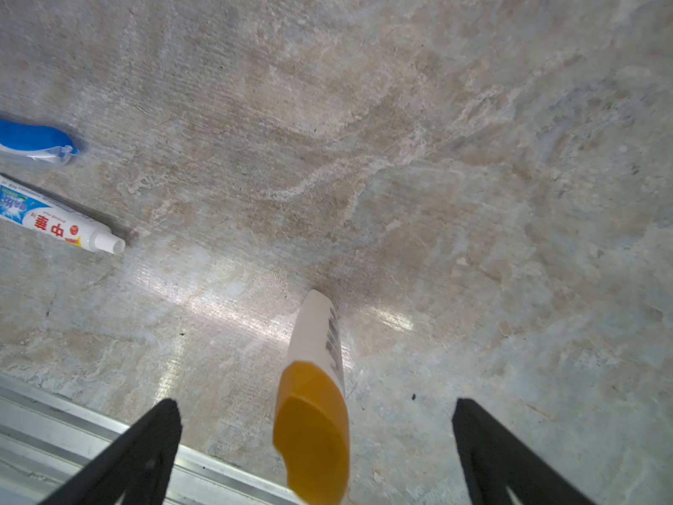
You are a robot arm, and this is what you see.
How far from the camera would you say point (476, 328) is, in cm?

21.8 cm

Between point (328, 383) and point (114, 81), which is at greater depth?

Point (114, 81)

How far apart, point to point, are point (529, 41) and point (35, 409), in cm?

44.1 cm

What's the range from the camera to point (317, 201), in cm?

20.2 cm

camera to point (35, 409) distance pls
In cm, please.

20.9 cm

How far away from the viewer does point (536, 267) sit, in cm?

21.5 cm

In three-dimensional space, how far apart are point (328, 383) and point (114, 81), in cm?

23.0 cm

